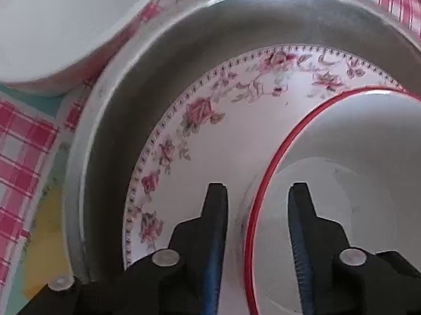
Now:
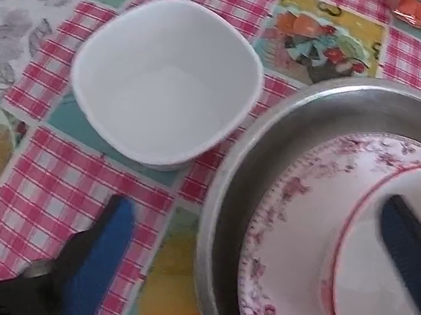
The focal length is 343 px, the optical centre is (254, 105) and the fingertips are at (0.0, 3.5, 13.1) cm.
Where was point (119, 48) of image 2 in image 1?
out of view
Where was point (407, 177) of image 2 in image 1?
[356, 104]
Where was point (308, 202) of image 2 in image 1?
[221, 134]
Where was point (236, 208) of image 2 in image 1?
[121, 141]
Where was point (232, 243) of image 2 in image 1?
[115, 191]
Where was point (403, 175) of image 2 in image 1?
[351, 101]
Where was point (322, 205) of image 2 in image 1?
[239, 139]
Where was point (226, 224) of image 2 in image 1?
[105, 161]
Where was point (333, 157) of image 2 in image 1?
[256, 75]
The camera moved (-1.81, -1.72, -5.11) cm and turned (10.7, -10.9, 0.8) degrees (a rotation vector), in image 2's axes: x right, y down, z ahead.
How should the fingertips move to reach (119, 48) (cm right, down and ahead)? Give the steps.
In image 1: out of view, so can't triangulate
Depth by eye ≈ 22.4 cm
Right of the camera ≈ -9.4 cm
Down from the camera ≈ -4.0 cm
Offset = (right, down, depth) - fingertips = (-9.4, -4.0, 22.4) - (0.0, 3.5, 13.1) = (-9.4, -7.5, 9.3) cm
Between the fingers? no
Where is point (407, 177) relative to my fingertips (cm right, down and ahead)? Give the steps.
In image 1: (356, 104)
Lens distortion: too large to triangulate
Depth by eye ≈ 15.6 cm
Right of the camera ≈ 7.6 cm
Down from the camera ≈ 3.6 cm
Offset = (right, down, depth) - fingertips = (7.6, 3.6, 15.6) - (0.0, 3.5, 13.1) = (7.6, 0.1, 2.5) cm
Between the fingers? no
